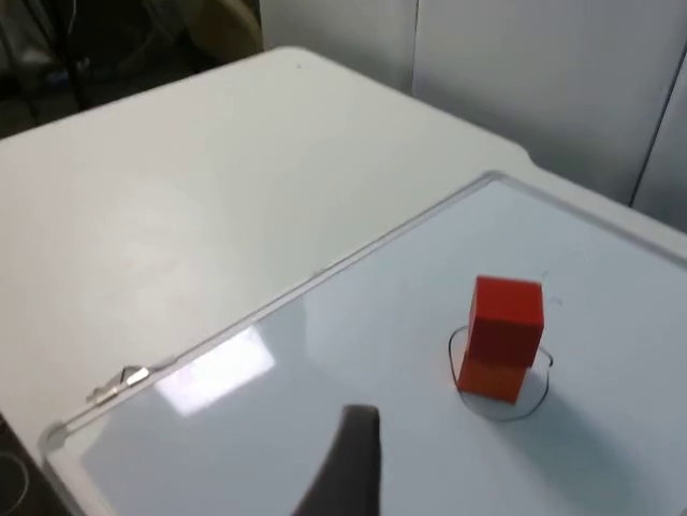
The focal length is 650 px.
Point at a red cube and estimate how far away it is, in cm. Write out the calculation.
Position in the image: (507, 311)
Opposite edges: (501, 364), (511, 280)
Size in the image = sqrt((511 - 501)^2 + (364 - 280)^2) = 85 px
Real size: about 6.5 cm
Depth = focal length * real size / size in the image = 650 * 6.5 / 85 = 49.7 cm
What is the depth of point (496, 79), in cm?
91.1
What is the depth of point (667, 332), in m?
0.604
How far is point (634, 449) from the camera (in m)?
0.511
